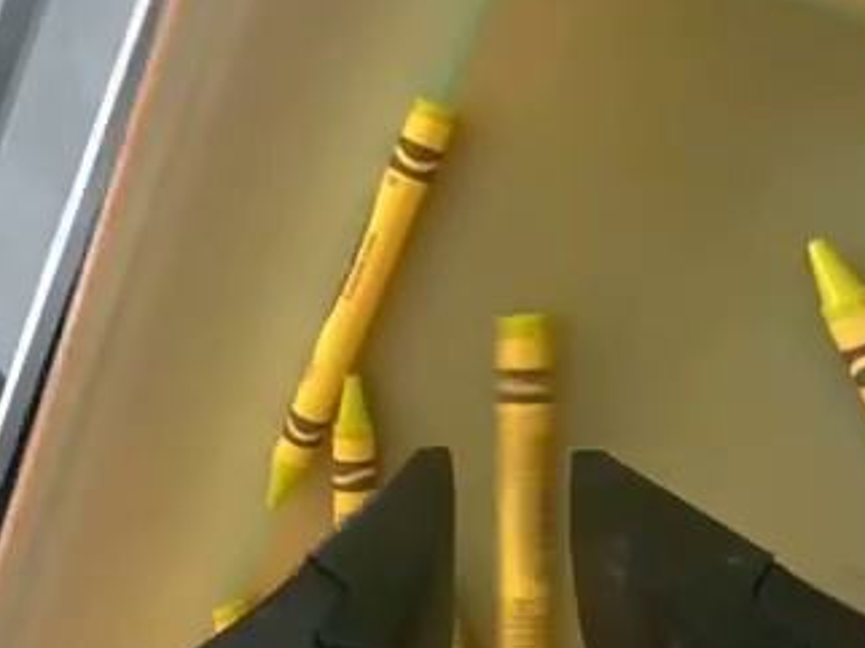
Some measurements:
To center the yellow crayon at pixel [423, 138] on the tool axis, the gripper moves 1.3 cm to the left and 3.4 cm up.
The approach-axis offset between the TCP and the yellow crayon at pixel [423, 138] is 7.1 cm.
